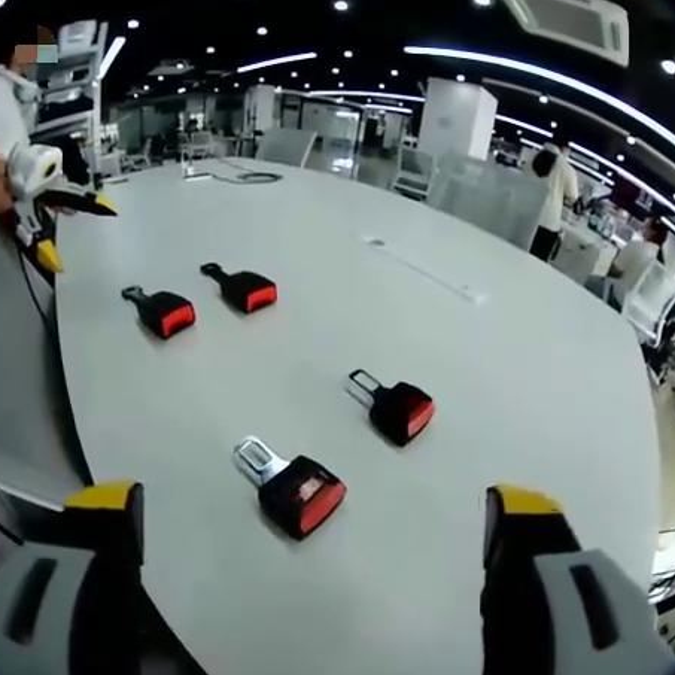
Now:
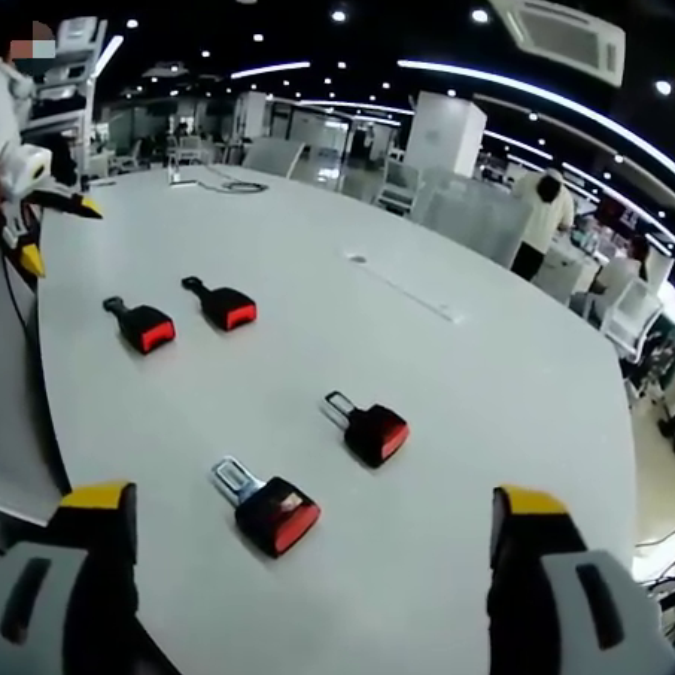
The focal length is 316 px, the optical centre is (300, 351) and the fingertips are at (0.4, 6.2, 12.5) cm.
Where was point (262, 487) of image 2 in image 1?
[287, 467]
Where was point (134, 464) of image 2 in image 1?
[155, 449]
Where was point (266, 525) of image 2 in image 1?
[290, 506]
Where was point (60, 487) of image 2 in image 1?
[79, 474]
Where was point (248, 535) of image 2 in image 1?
[271, 517]
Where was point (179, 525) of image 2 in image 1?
[200, 508]
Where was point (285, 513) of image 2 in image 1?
[309, 493]
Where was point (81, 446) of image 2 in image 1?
[101, 431]
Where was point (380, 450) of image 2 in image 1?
[406, 428]
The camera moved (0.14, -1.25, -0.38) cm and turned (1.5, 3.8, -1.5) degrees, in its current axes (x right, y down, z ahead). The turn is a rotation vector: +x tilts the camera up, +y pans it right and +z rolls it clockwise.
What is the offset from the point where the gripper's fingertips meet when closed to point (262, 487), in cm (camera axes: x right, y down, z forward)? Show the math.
In image 1: (287, 467)
Lens distortion: too large to triangulate
Estimated depth: about 21.4 cm
Right of the camera: about -2.7 cm
Down from the camera: about 10.0 cm
From the fingertips = (right, down, depth) - fingertips = (-2.7, 10.0, 21.4) - (0.4, 6.2, 12.5) = (-3.1, 3.8, 8.9) cm
Is that point where the fingertips would close? no
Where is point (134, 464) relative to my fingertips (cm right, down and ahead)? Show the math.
In image 1: (155, 449)
Lens distortion: too large to triangulate
Estimated depth: about 23.0 cm
Right of the camera: about -14.1 cm
Down from the camera: about 9.6 cm
From the fingertips = (right, down, depth) - fingertips = (-14.1, 9.6, 23.0) - (0.4, 6.2, 12.5) = (-14.5, 3.4, 10.5) cm
Is that point where the fingertips would close? no
